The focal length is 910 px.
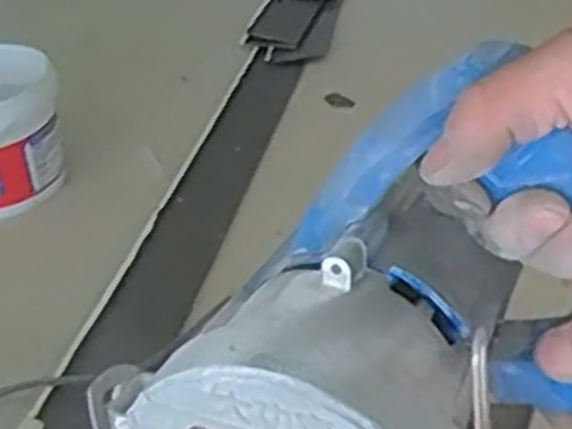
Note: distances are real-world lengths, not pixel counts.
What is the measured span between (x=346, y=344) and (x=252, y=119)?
3.696 ft

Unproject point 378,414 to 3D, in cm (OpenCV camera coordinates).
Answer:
(2.9, 6.3, 29.2)

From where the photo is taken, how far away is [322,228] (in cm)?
35.1

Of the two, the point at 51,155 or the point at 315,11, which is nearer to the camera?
the point at 51,155

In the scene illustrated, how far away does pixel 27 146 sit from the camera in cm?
118.7

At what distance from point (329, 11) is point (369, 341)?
1.478 meters

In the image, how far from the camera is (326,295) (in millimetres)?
331

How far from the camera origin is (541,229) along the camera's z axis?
0.314 meters

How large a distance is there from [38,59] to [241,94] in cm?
33.2

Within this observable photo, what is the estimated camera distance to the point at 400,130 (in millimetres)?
321

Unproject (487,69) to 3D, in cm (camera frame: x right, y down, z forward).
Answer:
(6.6, -4.8, 30.3)

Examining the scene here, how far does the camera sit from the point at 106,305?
103.7 centimetres

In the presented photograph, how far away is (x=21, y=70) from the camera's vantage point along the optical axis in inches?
52.97

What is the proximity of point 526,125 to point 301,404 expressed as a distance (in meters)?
0.113

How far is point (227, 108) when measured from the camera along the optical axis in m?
1.444

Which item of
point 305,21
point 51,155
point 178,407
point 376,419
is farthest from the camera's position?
point 305,21

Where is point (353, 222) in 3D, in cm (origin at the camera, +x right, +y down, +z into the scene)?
(2.5, 0.3, 35.0)

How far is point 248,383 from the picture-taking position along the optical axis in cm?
29.8

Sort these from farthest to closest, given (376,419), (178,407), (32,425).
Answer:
(32,425) > (178,407) > (376,419)

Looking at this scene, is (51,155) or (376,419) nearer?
(376,419)

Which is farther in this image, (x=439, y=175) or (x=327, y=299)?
(x=327, y=299)

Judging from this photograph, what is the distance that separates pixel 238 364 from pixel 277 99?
1.185 metres

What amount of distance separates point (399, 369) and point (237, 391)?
0.055 metres
